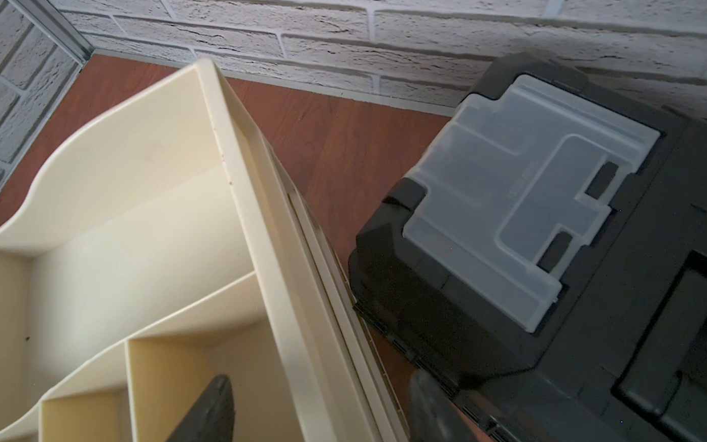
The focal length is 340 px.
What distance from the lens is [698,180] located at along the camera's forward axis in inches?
7.94

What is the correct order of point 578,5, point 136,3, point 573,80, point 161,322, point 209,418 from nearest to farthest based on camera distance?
point 209,418 → point 161,322 → point 573,80 → point 578,5 → point 136,3

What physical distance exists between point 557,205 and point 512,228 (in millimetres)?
29

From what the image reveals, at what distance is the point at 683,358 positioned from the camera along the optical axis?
17.7cm

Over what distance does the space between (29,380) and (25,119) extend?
0.661 m

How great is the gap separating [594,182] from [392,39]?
0.237m

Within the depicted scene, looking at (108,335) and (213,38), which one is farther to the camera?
(213,38)

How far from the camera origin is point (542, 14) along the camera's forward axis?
0.951 feet

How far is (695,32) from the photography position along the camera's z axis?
0.894 feet

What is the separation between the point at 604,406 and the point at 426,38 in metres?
0.307

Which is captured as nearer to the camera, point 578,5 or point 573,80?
point 573,80

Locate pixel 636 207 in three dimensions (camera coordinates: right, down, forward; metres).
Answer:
(0.155, -0.008, 0.201)

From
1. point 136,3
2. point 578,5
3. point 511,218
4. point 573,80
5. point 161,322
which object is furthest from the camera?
point 136,3

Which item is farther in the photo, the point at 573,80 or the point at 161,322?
the point at 573,80

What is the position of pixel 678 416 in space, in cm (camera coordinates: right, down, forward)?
(14.3, 8.0, 16.8)

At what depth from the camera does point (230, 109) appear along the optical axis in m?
0.128

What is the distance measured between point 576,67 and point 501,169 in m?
0.187

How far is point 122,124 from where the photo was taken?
0.137 metres

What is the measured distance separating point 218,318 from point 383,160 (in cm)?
32.3

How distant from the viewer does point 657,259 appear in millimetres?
191

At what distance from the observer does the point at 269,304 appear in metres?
0.095

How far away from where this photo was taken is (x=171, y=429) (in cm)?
13.7

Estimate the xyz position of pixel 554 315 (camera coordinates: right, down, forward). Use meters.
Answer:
(0.102, 0.045, 0.187)
